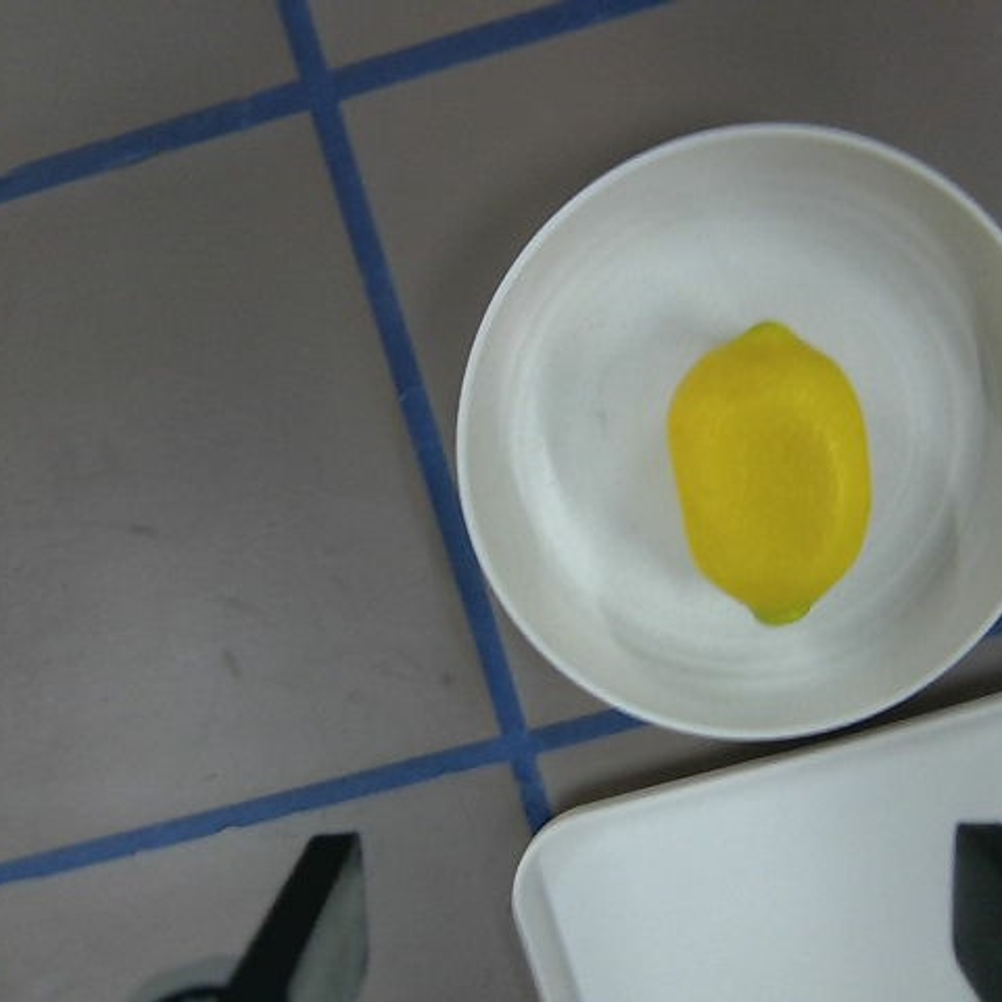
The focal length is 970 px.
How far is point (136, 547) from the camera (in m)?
0.350
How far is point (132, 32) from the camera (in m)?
0.317
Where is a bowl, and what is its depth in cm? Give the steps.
Position in the image: (810, 228)
Edge pixels: (761, 124), (761, 737)
Span in the image = 737 − 124 = 613 px
Real span ≈ 20.2 cm
Depth = focal length × real span / span in the image = 970 × 20.2 / 613 = 32.0 cm
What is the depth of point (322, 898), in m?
0.125
